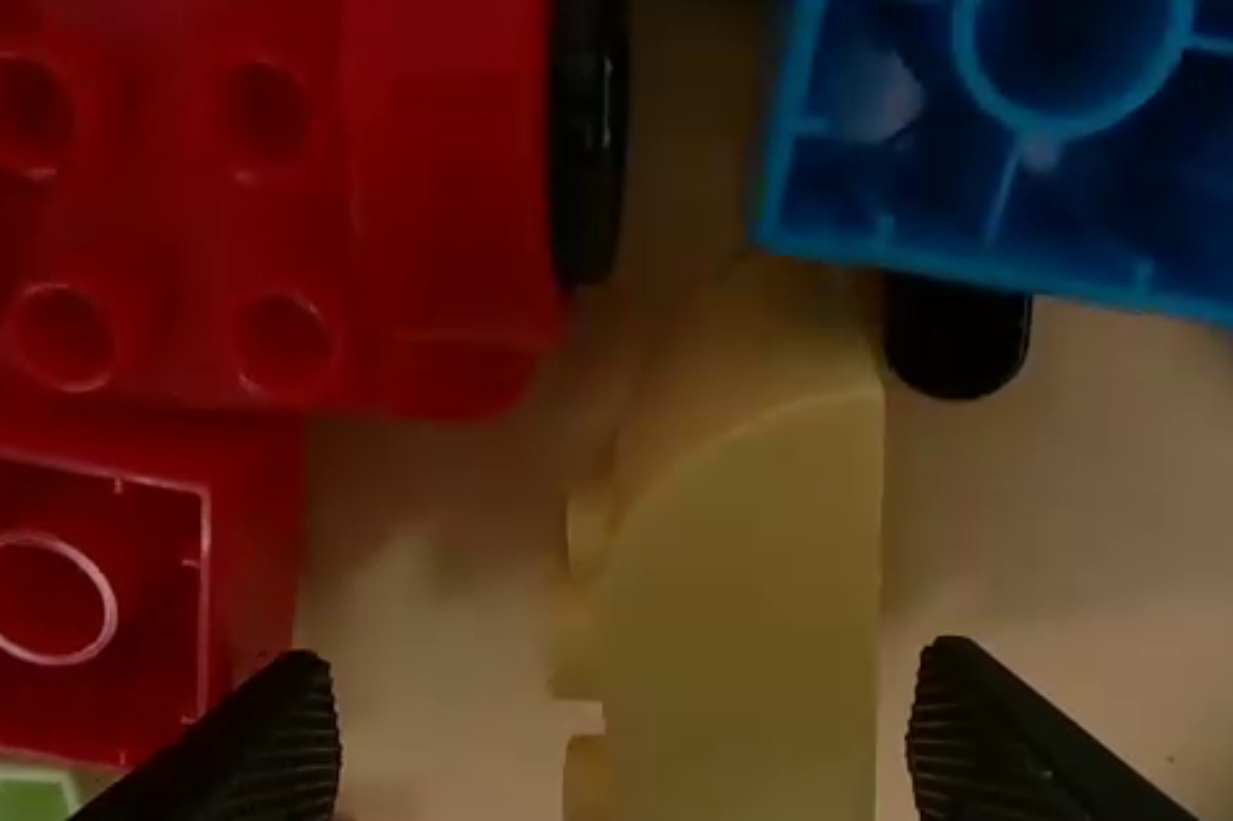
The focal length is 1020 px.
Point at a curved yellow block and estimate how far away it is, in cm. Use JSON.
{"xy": [723, 551], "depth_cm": 7.3}
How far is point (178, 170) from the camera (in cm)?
7.0
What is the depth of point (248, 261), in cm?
7.2
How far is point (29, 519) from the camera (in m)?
0.078
